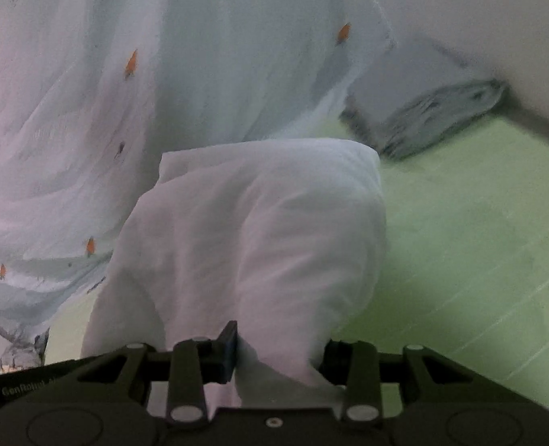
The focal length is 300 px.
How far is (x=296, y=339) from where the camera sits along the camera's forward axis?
10.2cm

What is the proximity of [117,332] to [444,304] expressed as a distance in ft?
0.893

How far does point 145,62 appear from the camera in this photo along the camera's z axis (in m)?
0.524

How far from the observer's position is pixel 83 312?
736mm

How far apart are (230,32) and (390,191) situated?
45.4 centimetres

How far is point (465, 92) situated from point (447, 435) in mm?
460

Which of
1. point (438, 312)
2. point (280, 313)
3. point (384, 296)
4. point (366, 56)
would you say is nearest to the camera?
point (280, 313)

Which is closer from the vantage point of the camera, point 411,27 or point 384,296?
point 384,296

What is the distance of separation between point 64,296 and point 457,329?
42.51 inches

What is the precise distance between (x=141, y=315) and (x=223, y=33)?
0.578 meters

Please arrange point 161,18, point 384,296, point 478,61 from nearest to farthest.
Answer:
point 384,296 → point 478,61 → point 161,18

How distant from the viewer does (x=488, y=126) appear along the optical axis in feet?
1.215

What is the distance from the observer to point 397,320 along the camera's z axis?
0.260 m

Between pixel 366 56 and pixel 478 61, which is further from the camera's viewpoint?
pixel 366 56

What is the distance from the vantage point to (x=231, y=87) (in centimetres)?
60.0

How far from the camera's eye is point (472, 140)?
371 mm

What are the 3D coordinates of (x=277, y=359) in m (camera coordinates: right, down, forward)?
(0.001, 0.049, 0.100)

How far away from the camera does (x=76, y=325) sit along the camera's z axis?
2.326ft

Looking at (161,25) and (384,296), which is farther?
(161,25)

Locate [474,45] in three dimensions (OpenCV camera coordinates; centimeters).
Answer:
(33.0, -31.0, 35.3)

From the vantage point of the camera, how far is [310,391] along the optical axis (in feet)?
0.301

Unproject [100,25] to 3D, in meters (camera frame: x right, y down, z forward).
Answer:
(-0.366, -0.436, 0.458)

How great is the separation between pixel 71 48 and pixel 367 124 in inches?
24.99
